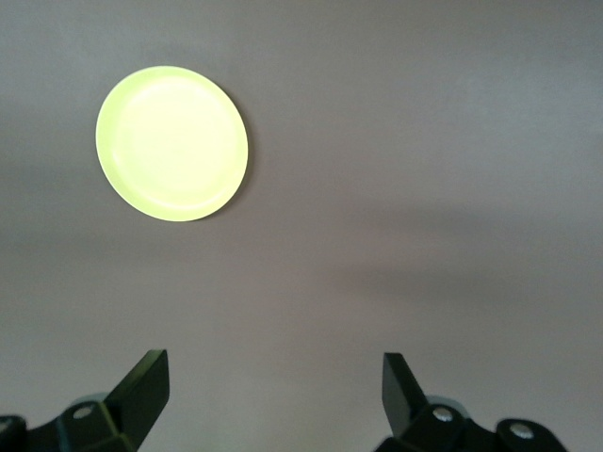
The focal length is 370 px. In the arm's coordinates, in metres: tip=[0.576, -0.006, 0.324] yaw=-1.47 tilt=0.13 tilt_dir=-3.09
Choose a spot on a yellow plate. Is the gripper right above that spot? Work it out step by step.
Yellow plate: pixel (172, 138)
Where the gripper would land: (294, 212)
Error right in the picture ~ -0.148 m
Error up in the picture ~ 0.095 m
Picture right, in the arm's axes = (cos(yaw), sin(yaw)) = (cos(-1.47), sin(-1.47)) = (0.101, -0.995)
Picture up, in the arm's axes = (-sin(yaw), cos(yaw)) = (0.995, 0.101)
Move = error right * picture right + error up * picture up = -0.148 * (0.101, -0.995) + 0.095 * (0.995, 0.101) = (0.080, 0.157) m
Goal = tip + move = (0.576, -0.006) + (0.080, 0.157) = (0.656, 0.151) m
Distance to move = sqrt(0.080**2 + 0.157**2) = 0.176 m
Lined up (within 0.02 m)? 0.176 >= 0.02, so no
